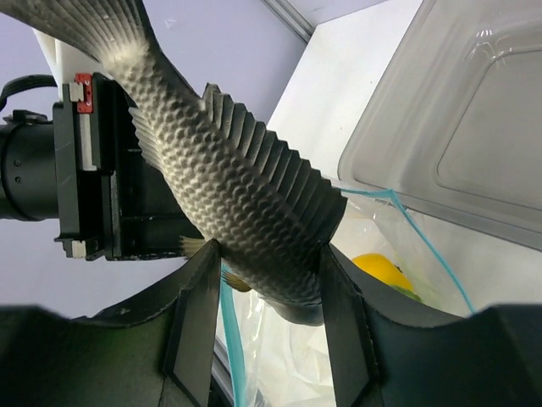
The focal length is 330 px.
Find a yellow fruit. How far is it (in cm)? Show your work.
Location: (375, 264)
Edge pixels: (360, 255), (412, 285)
Size in the image = sqrt((412 - 360)^2 + (285 - 255)^2) = 60 px
Physical size: about 6.9 cm
Distance = focal length * physical size / size in the image = 330 * 6.9 / 60 = 38.0 cm
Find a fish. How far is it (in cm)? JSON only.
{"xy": [252, 197], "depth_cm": 12.8}
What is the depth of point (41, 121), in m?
0.191
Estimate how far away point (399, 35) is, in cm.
56.0
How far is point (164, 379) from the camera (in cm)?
6.9
